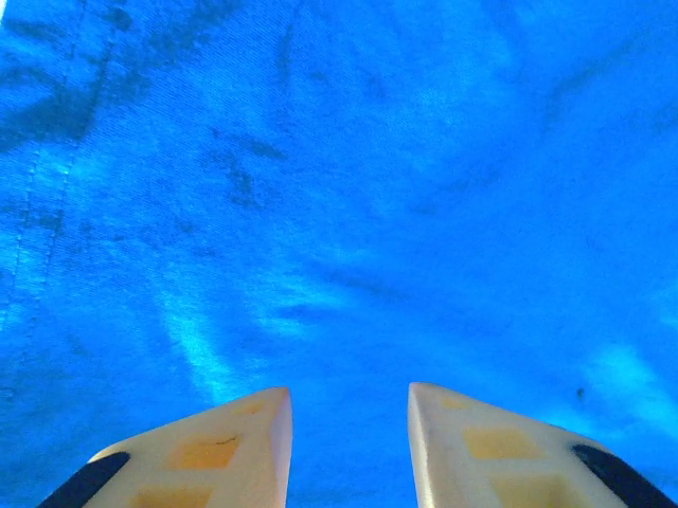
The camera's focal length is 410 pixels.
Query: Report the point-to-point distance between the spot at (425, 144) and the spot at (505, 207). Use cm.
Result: Just about 4.3 centimeters.
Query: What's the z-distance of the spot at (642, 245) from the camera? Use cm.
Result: I'd estimate 18.3 centimeters.
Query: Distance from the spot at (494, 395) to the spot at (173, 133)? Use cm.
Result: Just about 16.0 centimeters.
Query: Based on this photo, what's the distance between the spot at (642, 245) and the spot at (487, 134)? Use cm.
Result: Roughly 10.2 centimeters.
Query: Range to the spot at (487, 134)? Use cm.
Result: Roughly 14.0 centimeters from the viewpoint.
